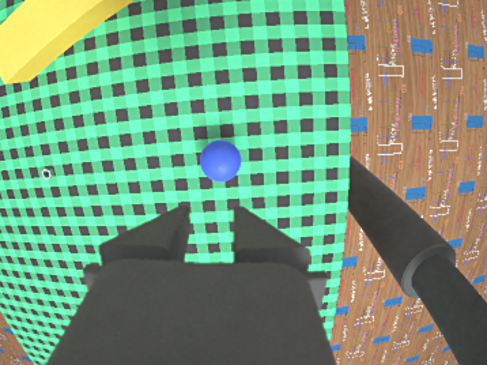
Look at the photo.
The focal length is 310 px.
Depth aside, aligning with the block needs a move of 14.6 cm left and 14.5 cm up.
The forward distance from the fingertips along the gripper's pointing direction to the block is 9.6 cm.
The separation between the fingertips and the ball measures 10.3 cm.
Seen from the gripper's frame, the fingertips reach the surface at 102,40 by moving 12.0 cm left, 12.4 cm up and 14.4 cm forward.
